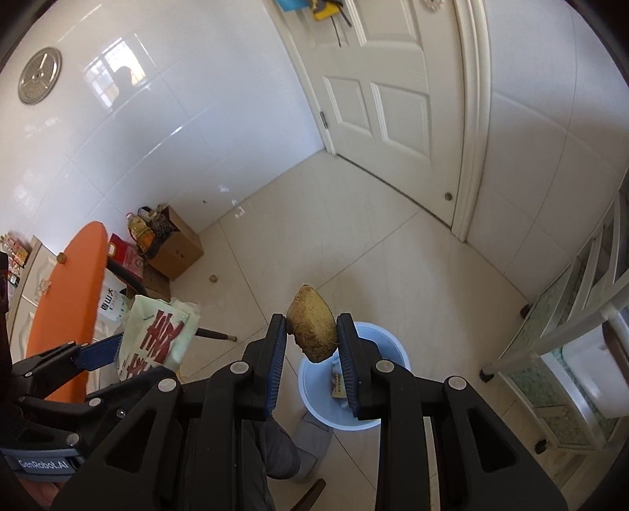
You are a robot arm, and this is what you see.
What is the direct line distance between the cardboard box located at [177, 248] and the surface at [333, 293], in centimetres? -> That's roughly 79.6 cm.
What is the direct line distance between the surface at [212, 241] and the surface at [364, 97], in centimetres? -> That's roughly 101.6 cm.
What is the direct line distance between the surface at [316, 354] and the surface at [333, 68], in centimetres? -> That's roughly 100.6 cm.
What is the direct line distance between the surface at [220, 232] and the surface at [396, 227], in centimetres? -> That's roughly 89.3 cm.
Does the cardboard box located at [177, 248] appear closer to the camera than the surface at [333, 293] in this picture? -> No.
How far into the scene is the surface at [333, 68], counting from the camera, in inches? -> Around 28.5 in.
